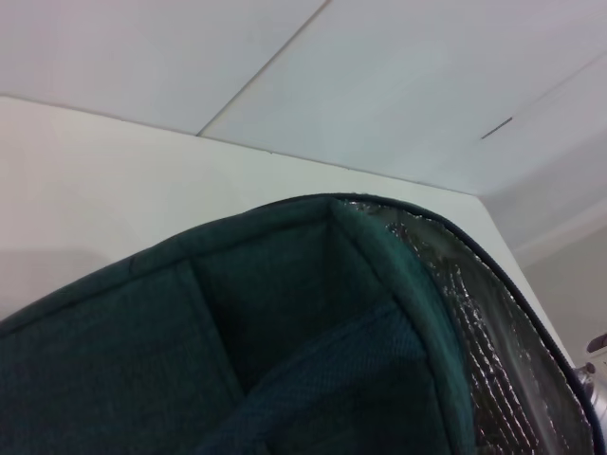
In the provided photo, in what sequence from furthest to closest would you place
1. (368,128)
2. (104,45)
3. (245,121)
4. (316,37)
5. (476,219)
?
(476,219) → (368,128) → (245,121) → (316,37) → (104,45)

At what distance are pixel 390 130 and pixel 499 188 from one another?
1.252 feet

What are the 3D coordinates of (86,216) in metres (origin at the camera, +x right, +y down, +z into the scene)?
(-0.131, -0.009, 0.361)

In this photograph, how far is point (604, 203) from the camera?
48.59 inches

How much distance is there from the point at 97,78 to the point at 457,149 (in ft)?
1.527

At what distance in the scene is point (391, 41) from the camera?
459mm

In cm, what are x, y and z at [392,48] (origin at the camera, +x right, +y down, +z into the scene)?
(7.6, -14.7, 47.0)

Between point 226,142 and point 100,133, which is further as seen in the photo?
point 226,142

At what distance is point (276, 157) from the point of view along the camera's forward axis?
0.557 m

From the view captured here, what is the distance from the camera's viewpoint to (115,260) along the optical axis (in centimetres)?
35.8

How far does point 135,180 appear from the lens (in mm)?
407

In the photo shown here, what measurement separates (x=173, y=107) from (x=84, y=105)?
0.214 ft

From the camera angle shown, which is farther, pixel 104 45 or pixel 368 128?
pixel 368 128

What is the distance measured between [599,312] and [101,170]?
4.543 feet

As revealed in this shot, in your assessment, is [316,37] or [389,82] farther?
[389,82]

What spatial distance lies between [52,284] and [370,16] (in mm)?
284

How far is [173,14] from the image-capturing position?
14.02 inches

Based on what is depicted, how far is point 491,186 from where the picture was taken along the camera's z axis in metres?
0.889

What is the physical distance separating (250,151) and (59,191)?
210 millimetres

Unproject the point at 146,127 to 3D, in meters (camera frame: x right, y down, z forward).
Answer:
(-0.116, -0.079, 0.446)

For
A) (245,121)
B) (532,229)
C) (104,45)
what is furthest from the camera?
(532,229)

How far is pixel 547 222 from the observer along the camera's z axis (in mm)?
1221

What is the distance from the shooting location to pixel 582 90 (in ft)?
2.220
